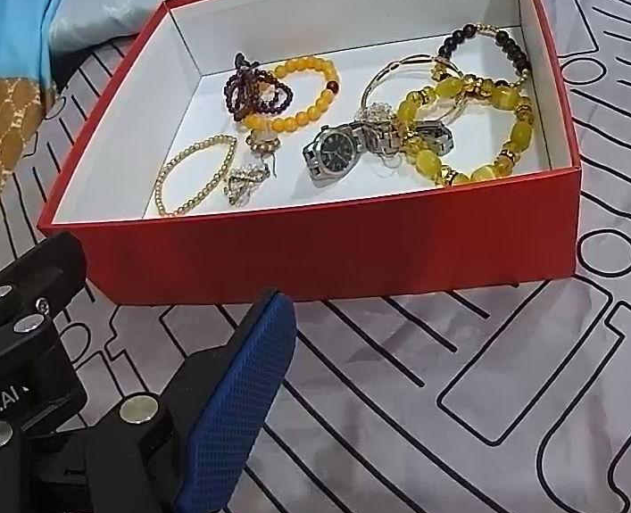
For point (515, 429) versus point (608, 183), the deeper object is point (608, 183).
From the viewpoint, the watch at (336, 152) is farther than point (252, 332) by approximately 17.2 cm.
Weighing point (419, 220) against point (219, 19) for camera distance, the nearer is point (419, 220).
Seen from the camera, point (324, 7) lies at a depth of 31.6 cm.
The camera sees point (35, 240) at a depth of 33.4 cm.
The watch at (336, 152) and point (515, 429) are 15.7 cm apart.
